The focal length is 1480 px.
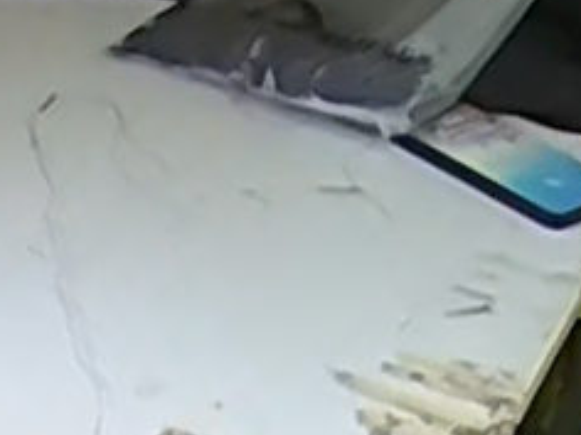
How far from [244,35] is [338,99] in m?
0.105

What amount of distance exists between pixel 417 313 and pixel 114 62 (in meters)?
0.352

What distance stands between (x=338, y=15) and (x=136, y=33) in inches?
6.08

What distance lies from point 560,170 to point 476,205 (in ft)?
0.242

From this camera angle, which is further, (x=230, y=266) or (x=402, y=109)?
(x=402, y=109)

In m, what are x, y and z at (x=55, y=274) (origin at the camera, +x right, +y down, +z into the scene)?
(-0.134, 0.032, 0.841)

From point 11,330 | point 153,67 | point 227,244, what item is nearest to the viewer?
point 11,330

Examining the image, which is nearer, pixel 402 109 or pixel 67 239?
pixel 67 239

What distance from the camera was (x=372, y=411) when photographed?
76.0 cm

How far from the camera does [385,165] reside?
0.980m

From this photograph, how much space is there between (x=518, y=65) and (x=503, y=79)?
17 mm

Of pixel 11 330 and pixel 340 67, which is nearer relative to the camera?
pixel 11 330

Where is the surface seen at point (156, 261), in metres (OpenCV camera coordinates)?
(-0.077, 0.026, 0.855)

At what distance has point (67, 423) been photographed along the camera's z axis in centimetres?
72.8

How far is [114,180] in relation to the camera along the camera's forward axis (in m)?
0.934

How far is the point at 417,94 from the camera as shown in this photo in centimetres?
98.7

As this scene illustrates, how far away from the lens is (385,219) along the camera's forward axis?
3.078 ft

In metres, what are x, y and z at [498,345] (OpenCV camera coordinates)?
(0.114, 0.070, 0.812)

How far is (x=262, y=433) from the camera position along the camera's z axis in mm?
736

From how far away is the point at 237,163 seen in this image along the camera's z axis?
97.3 cm

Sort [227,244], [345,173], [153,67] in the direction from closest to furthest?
[227,244], [345,173], [153,67]

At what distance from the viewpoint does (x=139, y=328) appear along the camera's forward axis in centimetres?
80.3

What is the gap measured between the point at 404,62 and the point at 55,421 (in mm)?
414
